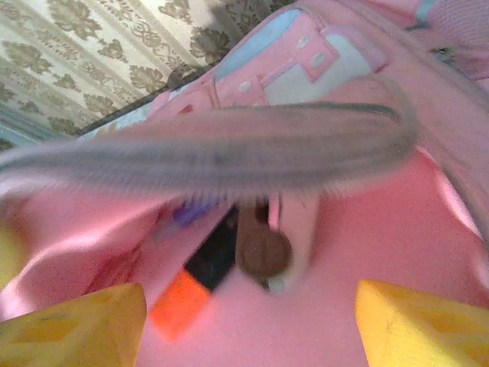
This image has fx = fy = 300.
**How much approach distance remains between the fingertips and the orange-and-black stick near (187, 293)?
A. 0.106 metres
B. 0.063 metres**
B. 0.063 metres

**The orange-and-black stick near (187, 293) sideways from the fingers: how far?
A. right: 0.036 metres
B. left: 0.036 metres**
B. left: 0.036 metres

